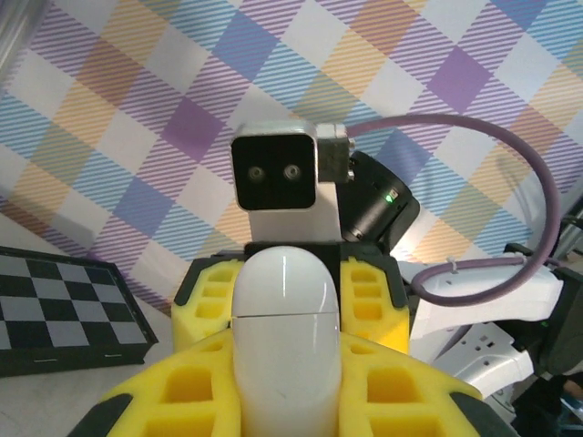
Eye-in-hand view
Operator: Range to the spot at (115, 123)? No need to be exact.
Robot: 653 mm.
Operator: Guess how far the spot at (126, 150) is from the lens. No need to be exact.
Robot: Roughly 663 mm from the viewpoint.
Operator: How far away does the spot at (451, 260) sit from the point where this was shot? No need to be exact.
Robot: Looks like 361 mm.
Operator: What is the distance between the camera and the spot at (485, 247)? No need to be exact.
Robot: Its depth is about 735 mm.
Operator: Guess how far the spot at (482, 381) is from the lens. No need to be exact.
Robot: The camera is 385 mm from the spot at (482, 381).
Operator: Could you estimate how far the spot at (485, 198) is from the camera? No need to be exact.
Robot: I'd say 714 mm.
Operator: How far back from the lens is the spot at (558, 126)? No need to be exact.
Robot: Close to 690 mm.
